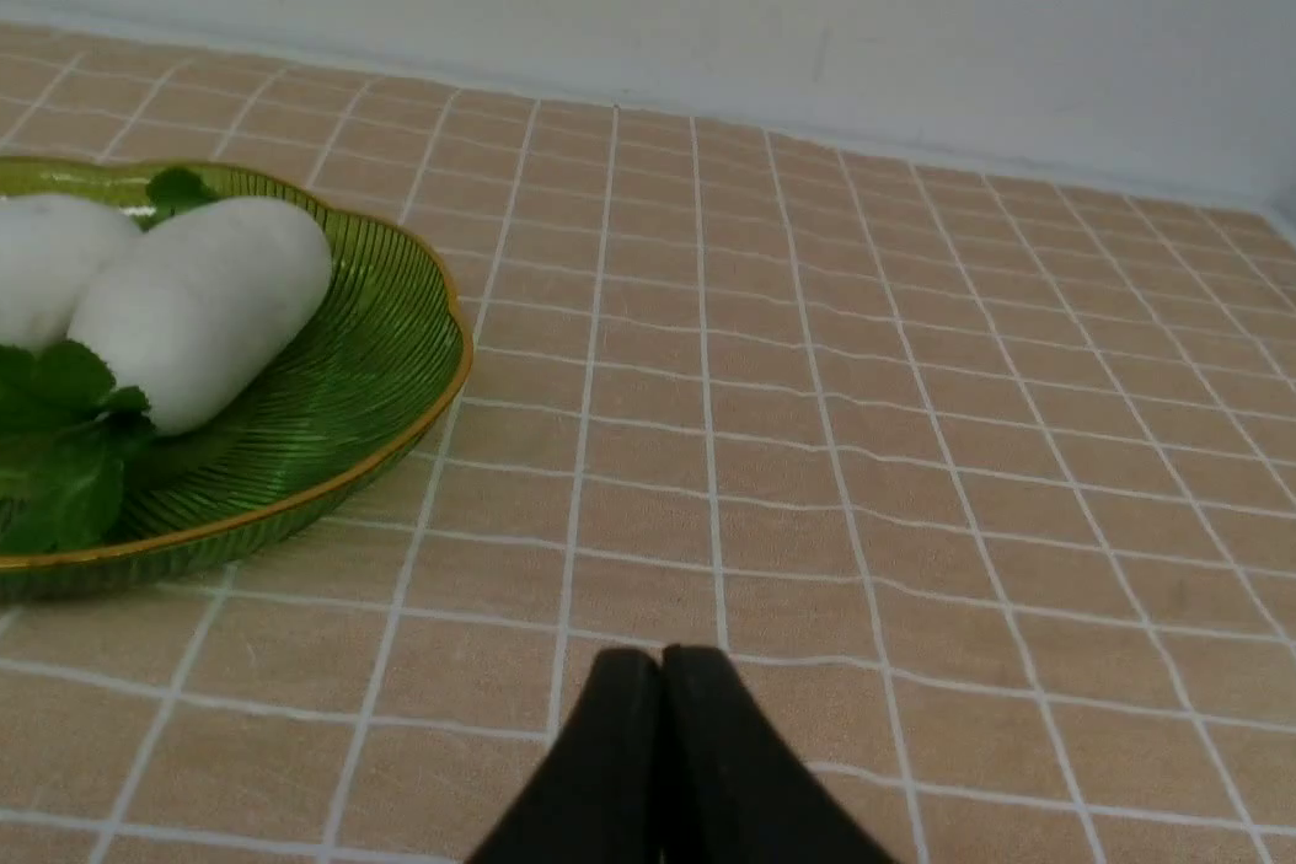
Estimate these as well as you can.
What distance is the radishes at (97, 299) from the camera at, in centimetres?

Estimated at 35.7 centimetres.

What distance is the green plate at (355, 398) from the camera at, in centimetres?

Estimated at 39.8 centimetres.

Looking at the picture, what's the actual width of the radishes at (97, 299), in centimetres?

About 6.2 centimetres across.

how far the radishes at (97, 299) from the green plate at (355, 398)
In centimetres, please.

The distance is about 8.8 centimetres.

